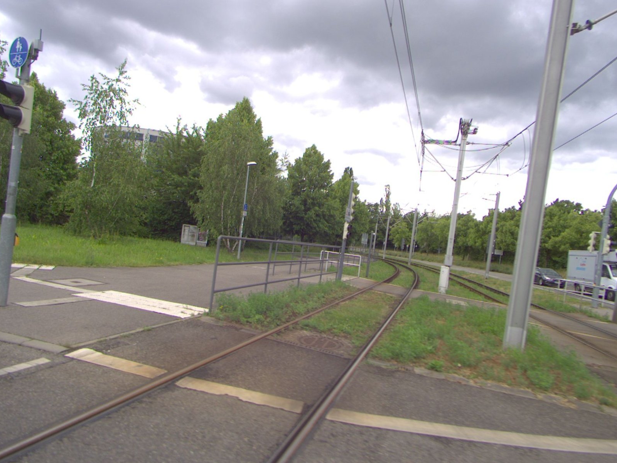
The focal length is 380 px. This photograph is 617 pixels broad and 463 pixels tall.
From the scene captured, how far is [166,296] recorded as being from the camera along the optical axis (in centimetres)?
791

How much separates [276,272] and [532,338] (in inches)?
410

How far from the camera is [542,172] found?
650 centimetres

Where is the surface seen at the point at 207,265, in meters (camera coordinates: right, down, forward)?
(-4.18, 1.35, 15.59)

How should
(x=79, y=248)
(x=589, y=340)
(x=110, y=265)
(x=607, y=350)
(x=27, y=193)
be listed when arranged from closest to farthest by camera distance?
(x=607, y=350) → (x=589, y=340) → (x=110, y=265) → (x=79, y=248) → (x=27, y=193)

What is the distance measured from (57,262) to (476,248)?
73470mm

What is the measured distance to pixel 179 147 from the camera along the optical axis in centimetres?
3008

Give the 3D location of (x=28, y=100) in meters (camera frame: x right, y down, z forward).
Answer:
(-3.74, -1.69, 5.06)

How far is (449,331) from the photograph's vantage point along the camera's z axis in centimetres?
705

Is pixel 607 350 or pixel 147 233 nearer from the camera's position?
pixel 607 350

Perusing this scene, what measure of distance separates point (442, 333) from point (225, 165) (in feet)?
53.2

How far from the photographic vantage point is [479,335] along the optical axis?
802cm

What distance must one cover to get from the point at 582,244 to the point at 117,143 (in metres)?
49.6

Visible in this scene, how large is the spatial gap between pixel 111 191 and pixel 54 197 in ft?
51.2

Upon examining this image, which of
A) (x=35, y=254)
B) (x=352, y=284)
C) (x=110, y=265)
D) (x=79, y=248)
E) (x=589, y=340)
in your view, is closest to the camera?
(x=589, y=340)

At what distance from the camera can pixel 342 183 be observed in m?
47.8

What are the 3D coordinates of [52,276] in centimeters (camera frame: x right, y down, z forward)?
(-598, 100, 875)

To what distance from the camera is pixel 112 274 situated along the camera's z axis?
10.1 metres

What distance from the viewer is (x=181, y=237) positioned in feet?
98.9

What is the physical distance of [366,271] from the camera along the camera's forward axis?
85.5ft

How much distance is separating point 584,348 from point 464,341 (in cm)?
322

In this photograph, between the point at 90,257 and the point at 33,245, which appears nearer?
the point at 90,257
